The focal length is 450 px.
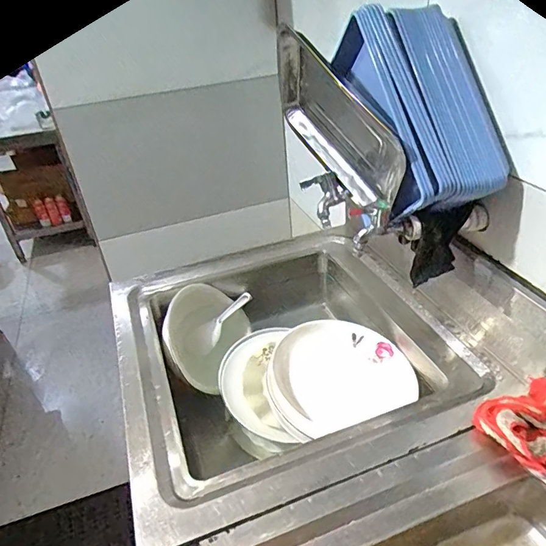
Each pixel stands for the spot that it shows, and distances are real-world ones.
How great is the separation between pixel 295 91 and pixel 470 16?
0.338 metres

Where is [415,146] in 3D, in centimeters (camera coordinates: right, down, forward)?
(19.3, -17.0, 60.7)

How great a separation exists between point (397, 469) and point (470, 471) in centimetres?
8.9

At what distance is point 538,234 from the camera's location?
64.2 cm

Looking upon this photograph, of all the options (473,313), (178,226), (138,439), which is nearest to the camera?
(138,439)

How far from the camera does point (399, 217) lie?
691 mm

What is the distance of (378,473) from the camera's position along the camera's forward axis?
0.565 metres

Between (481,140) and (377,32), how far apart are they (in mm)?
223

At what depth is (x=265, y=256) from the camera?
40.43 inches

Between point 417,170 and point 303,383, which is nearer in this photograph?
point 417,170

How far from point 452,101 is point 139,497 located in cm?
68.4

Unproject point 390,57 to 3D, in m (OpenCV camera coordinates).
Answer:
(0.171, -0.313, 0.654)

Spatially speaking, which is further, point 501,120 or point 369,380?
point 369,380

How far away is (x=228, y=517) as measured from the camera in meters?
0.535

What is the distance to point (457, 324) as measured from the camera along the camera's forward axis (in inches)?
30.75

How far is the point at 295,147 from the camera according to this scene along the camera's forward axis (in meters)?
1.614

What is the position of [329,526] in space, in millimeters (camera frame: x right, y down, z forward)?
(65, 292, 519)

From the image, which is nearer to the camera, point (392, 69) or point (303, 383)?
point (392, 69)

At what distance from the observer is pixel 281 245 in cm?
105.5

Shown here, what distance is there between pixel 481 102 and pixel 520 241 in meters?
0.213

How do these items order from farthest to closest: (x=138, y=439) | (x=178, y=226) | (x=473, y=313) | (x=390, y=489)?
(x=178, y=226) → (x=473, y=313) → (x=138, y=439) → (x=390, y=489)

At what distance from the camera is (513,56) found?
72.0cm

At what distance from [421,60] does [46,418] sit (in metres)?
2.069
